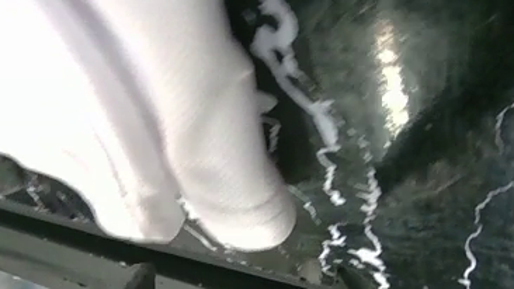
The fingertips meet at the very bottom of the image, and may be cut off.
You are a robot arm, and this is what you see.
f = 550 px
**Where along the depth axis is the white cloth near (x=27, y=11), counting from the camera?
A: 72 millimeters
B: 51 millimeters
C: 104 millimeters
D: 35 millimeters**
C

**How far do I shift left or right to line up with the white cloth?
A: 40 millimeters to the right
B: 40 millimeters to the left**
B

